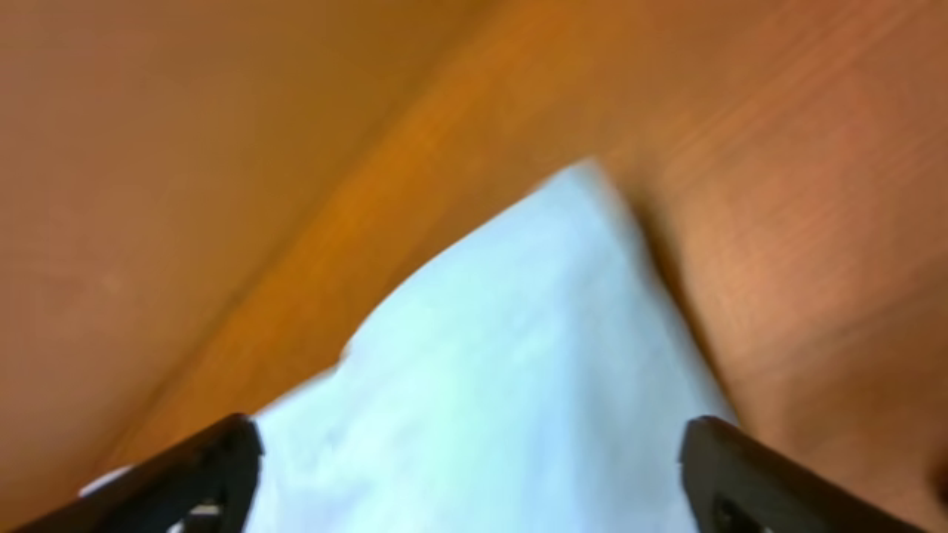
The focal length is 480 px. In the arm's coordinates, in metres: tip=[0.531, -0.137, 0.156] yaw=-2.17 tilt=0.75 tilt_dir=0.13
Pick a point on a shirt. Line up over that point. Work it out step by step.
Shirt: at (517, 370)
Spot straight below the gripper: (649, 368)
Error right in the picture ≈ -0.072 m
Error up in the picture ≈ -0.005 m
Picture right, in the arm's axes = (cos(yaw), sin(yaw)) = (cos(-2.17), sin(-2.17)) = (-0.564, -0.826)
Picture up, in the arm's axes = (-sin(yaw), cos(yaw)) = (0.826, -0.564)
Move = error right × picture right + error up × picture up = -0.072 × (-0.564, -0.826) + (-0.005) × (0.826, -0.564) = (0.036, 0.062) m
New position = tip + move = (0.531, -0.137) + (0.036, 0.062) = (0.567, -0.075) m
Distance to move = √(0.036² + 0.062²) = 0.072 m
Lined up before the move (within 0.02 m)? 0.072 ≥ 0.02, so no
